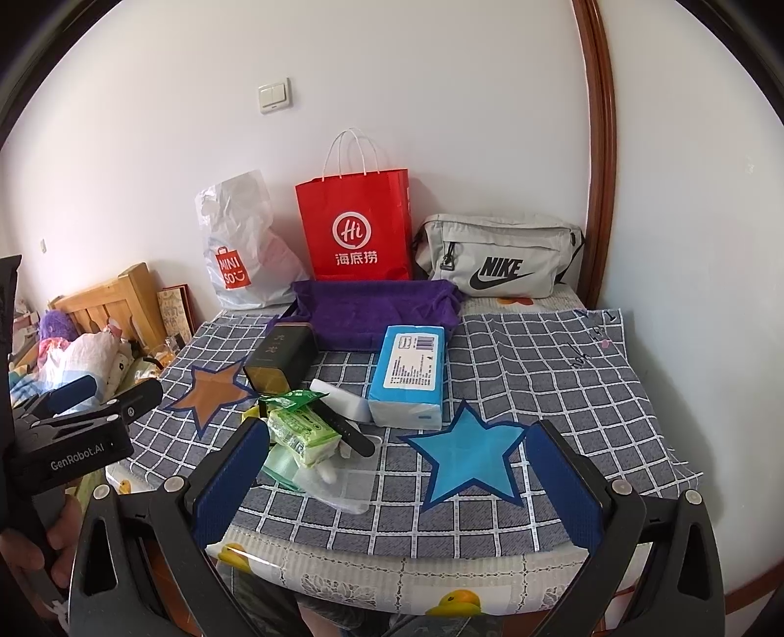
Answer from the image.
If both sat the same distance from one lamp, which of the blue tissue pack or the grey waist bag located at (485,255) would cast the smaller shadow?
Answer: the blue tissue pack
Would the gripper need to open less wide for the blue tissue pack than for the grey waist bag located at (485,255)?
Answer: yes
